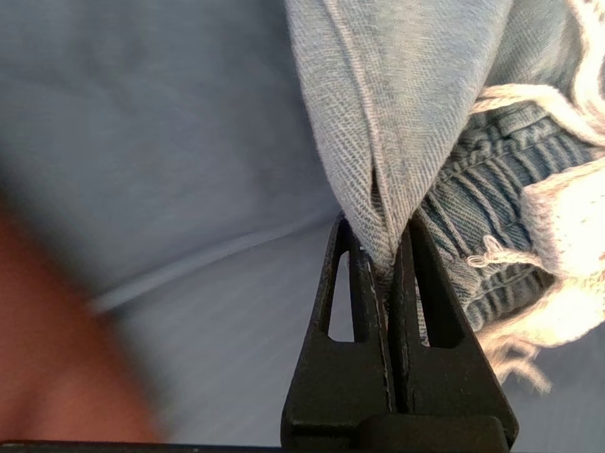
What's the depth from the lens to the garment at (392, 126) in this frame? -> 110 mm.
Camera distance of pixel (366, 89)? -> 109 mm.
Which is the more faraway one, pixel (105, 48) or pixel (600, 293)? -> Pixel (105, 48).
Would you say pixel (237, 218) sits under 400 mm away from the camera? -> Yes.
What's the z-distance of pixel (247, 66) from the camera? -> 168 mm.
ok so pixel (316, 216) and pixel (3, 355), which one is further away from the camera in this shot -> Pixel (316, 216).
